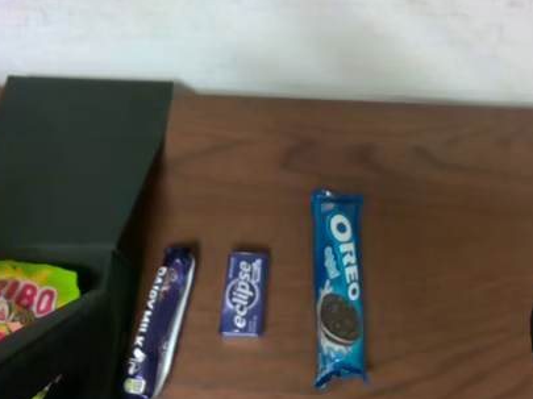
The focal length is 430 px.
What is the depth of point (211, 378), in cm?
39.4
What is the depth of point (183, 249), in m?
0.430
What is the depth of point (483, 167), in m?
0.532
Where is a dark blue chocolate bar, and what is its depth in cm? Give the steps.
Pixel: (155, 339)
Opposite edges: (141, 322), (178, 333)
Span in the image = √((178 − 141)² + (333 − 322)²) = 39 px
Actual span ≈ 3.5 cm
Depth = focal length × actual span ÷ span in the image = 430 × 3.5 ÷ 39 = 38.6 cm
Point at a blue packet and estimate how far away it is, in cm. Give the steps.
Pixel: (337, 208)
Opposite edges: (338, 195), (340, 375)
Span in the image = √((340 − 338)² + (375 − 195)²) = 180 px
Actual span ≈ 17.4 cm
Depth = focal length × actual span ÷ span in the image = 430 × 17.4 ÷ 180 = 41.6 cm
